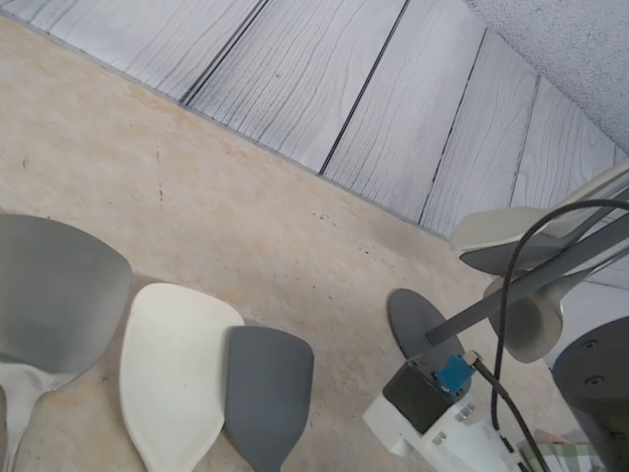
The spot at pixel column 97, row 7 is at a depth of 43 cm.
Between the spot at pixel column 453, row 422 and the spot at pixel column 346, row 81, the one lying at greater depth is the spot at pixel column 346, row 81.
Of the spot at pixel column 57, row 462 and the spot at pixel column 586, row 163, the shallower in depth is the spot at pixel column 57, row 462.
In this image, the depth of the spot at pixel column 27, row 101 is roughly 35 cm.
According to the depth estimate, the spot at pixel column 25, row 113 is 34 cm from the camera.
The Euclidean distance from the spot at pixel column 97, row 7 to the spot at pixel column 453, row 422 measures 46 cm.
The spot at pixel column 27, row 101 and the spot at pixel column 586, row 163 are 82 cm apart.
